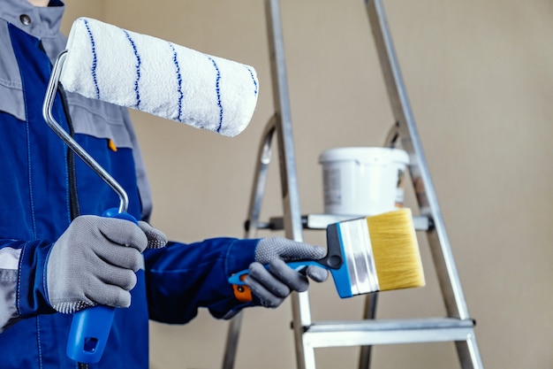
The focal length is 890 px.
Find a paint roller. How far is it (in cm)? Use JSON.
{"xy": [146, 92], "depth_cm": 100.1}
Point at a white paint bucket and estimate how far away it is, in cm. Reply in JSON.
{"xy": [363, 180], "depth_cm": 157.3}
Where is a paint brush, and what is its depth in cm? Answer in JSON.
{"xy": [367, 256], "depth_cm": 123.0}
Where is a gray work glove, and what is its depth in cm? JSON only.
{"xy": [97, 262], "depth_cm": 97.3}
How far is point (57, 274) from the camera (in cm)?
96.7
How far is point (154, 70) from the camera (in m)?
0.998
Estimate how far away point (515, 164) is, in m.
2.124
